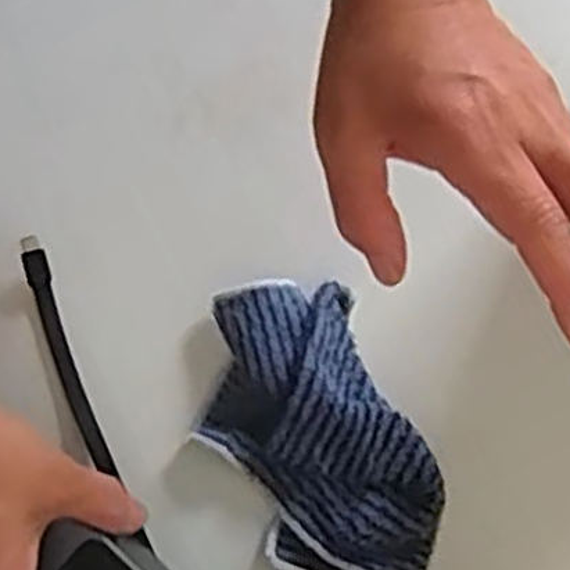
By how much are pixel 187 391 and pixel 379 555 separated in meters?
0.113

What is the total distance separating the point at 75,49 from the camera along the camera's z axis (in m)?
0.502

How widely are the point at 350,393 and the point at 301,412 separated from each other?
0.026 metres

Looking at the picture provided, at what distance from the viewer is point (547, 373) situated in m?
0.484

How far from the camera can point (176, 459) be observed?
47.6 centimetres

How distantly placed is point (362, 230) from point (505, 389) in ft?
0.552

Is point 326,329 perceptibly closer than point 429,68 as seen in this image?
No

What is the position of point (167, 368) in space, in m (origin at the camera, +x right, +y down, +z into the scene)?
(-0.057, 0.039, 0.482)

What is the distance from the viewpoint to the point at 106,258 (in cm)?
48.8

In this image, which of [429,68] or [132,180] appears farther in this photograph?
[132,180]

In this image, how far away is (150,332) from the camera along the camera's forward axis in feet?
1.587

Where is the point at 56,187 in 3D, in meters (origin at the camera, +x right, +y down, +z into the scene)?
(-0.114, -0.048, 0.488)

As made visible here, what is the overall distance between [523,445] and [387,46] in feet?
0.765

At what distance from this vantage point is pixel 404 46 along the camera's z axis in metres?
0.327

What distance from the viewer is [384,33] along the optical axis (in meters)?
0.331

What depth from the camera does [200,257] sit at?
1.622 ft

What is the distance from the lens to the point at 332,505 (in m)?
0.467

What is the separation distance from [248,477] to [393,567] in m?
0.075

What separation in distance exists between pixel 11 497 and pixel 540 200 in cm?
22.4

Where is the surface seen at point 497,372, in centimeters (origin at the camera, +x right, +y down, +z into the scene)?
(9.8, 4.0, 48.5)

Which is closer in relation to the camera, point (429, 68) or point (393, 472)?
point (429, 68)
